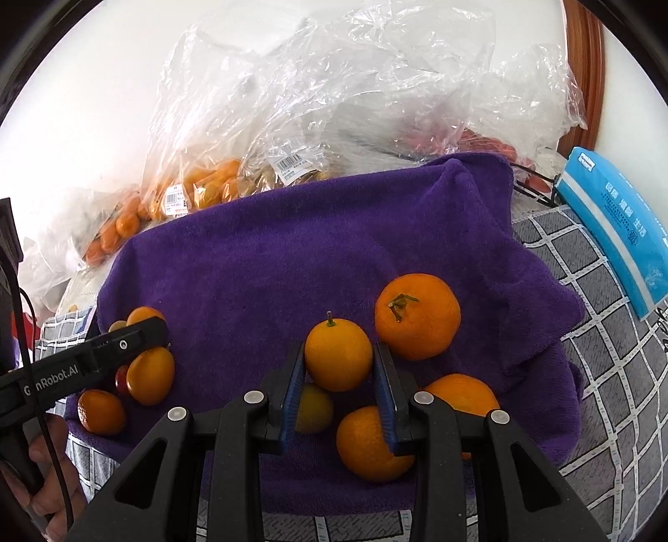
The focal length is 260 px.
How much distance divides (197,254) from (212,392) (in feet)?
0.42

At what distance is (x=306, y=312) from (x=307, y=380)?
48 millimetres

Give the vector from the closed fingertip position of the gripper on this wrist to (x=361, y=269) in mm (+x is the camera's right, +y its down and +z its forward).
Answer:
(14, -46, 37)

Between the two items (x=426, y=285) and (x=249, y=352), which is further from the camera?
(x=249, y=352)

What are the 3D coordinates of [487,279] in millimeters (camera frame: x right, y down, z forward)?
(86, -3, 131)

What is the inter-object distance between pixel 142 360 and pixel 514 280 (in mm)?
218

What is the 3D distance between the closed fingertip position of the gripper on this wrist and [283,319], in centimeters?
4.6

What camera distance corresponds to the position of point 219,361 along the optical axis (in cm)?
14.4

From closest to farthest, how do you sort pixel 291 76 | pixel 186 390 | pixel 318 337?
pixel 318 337
pixel 186 390
pixel 291 76

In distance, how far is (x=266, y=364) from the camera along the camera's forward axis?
0.14 meters

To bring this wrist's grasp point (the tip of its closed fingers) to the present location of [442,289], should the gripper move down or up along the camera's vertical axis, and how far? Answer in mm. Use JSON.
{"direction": "up", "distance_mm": 34}

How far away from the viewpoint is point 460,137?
0.20 m

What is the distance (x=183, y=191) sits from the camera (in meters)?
0.24

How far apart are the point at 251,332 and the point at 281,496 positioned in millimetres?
101

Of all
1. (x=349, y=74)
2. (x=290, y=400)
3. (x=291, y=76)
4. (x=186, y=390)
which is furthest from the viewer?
(x=291, y=76)

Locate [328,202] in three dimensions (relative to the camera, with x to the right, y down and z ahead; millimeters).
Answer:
(-8, -64, 195)

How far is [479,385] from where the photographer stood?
9.0 centimetres

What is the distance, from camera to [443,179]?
0.17 meters

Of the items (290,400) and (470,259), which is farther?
(470,259)

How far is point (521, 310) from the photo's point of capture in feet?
0.34

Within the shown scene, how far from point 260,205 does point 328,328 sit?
0.442ft

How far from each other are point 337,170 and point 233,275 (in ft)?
0.41

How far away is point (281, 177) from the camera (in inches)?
8.72

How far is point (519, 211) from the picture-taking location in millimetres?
178

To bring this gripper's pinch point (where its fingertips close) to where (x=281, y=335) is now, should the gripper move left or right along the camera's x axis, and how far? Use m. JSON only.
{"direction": "left", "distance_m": 0.035}

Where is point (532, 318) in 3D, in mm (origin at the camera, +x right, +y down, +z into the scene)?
(92, 17, 96)

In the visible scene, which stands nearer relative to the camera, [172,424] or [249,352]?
[172,424]
